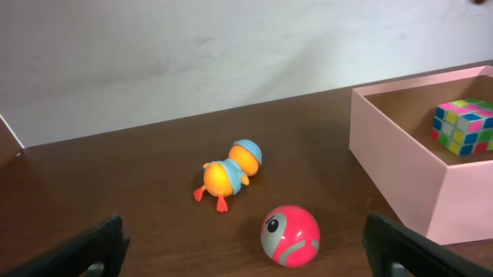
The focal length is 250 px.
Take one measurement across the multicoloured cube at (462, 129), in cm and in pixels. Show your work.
True span ≈ 8.1 cm
Edge pixels: (462, 99), (462, 155)
Span in the image = 155 − 99 = 56 px
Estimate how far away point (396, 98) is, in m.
0.345
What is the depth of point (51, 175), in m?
0.499
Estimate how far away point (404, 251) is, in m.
0.072
